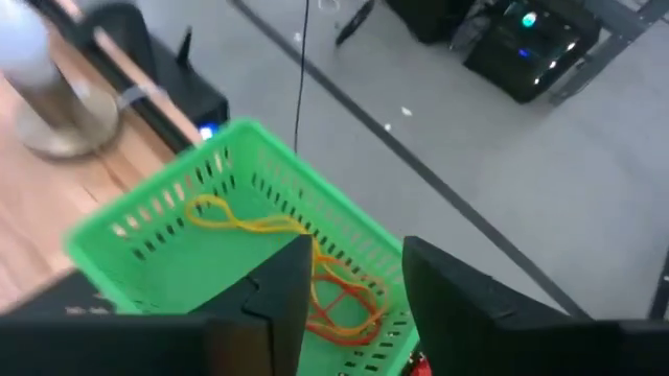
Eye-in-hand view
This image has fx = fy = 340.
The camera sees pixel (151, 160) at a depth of 38 centimetres.
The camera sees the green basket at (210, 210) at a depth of 22 centimetres.
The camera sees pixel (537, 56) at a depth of 187 centimetres.
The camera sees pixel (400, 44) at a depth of 208 centimetres.
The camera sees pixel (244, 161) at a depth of 22 centimetres.
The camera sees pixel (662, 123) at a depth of 230 centimetres.
